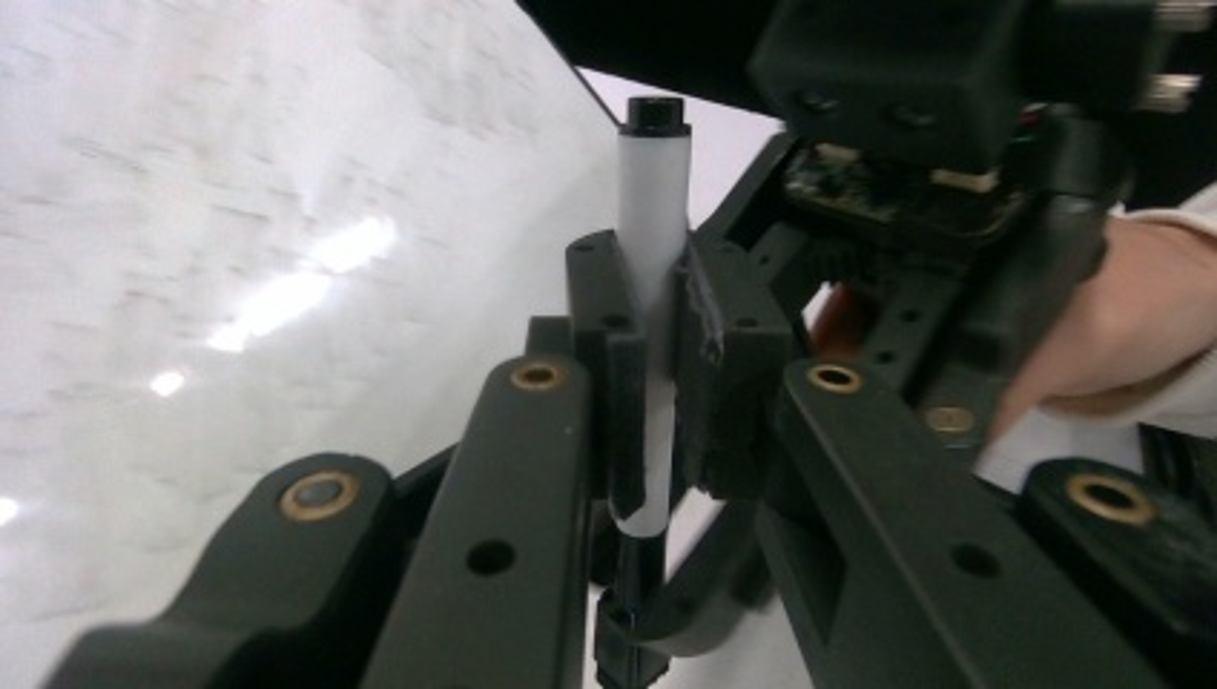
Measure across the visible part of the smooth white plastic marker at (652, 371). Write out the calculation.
Physical size ~ 7.8 cm
Edge pixels: (651, 535), (654, 99)
Size in pixels = sqrt((654 - 651)**2 + (535 - 99)**2) = 436 px
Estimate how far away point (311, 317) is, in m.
0.189
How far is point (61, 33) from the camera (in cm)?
17.1
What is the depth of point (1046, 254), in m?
0.116
